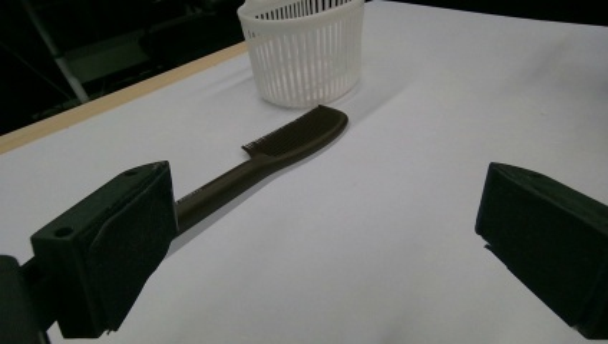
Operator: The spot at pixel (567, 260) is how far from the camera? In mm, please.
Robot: 66 millimeters
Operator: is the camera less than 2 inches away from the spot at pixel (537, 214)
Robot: No
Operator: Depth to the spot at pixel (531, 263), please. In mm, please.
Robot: 75 millimeters
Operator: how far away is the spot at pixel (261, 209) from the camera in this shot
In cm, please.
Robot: 23.2 centimeters
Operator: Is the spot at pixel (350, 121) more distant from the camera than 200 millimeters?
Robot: Yes
